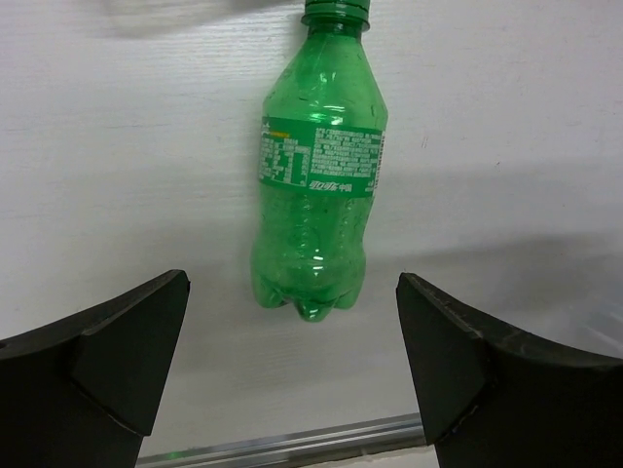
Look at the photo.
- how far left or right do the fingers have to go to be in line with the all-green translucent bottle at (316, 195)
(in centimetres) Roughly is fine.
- right by 1 cm
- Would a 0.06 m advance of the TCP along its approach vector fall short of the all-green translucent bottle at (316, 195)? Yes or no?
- no
